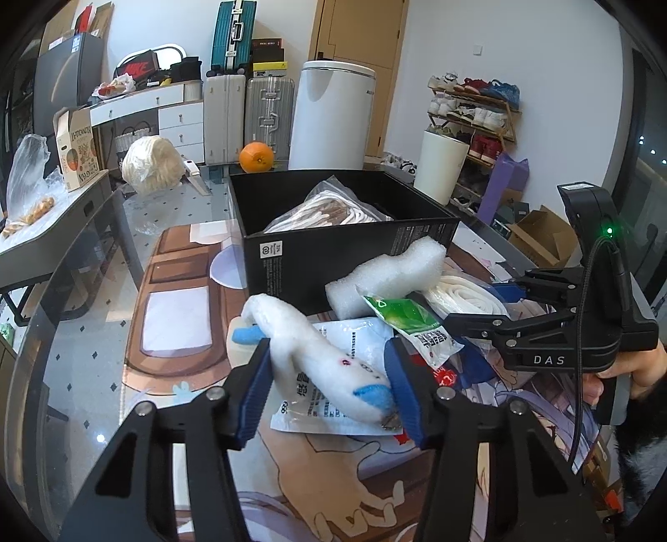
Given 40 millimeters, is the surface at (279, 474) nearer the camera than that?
No
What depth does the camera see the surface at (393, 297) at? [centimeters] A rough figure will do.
17 centimeters
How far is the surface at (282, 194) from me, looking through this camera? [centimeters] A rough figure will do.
24 centimeters
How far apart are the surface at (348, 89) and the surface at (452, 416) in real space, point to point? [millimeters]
433 millimeters
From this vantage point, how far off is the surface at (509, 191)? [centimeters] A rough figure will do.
118 centimeters
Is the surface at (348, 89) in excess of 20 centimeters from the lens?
Yes
